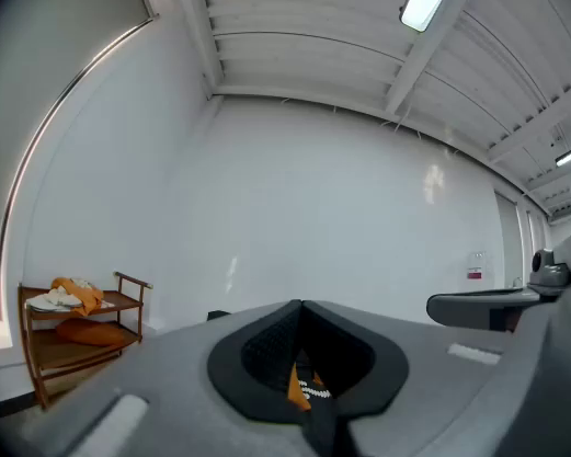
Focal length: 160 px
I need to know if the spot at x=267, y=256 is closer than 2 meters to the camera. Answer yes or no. Yes.
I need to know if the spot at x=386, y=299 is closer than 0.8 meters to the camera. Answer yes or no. No.
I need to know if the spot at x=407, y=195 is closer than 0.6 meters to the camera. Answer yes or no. No.
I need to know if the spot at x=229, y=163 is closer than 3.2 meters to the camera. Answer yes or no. Yes.
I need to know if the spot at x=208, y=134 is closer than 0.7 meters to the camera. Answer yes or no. No.
